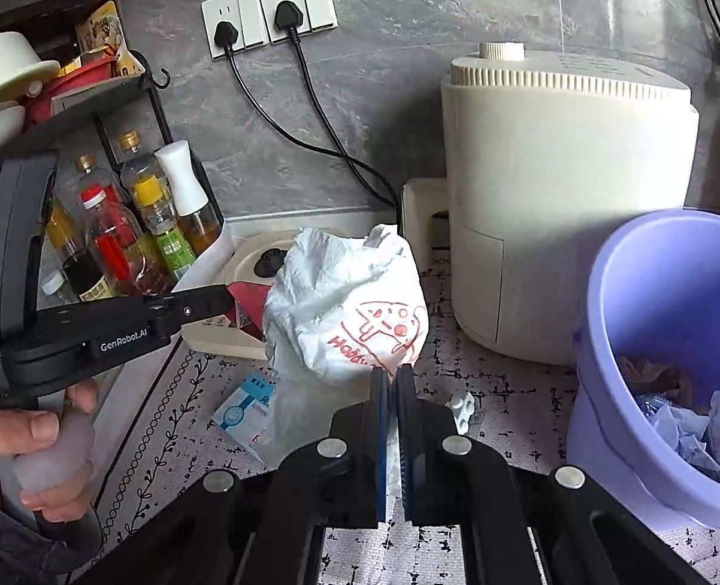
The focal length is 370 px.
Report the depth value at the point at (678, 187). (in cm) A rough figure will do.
17

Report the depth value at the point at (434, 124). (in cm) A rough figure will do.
41

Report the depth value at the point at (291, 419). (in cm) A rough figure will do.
14

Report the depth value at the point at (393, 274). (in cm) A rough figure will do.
13

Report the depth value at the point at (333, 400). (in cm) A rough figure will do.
13

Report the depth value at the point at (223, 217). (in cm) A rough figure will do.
56

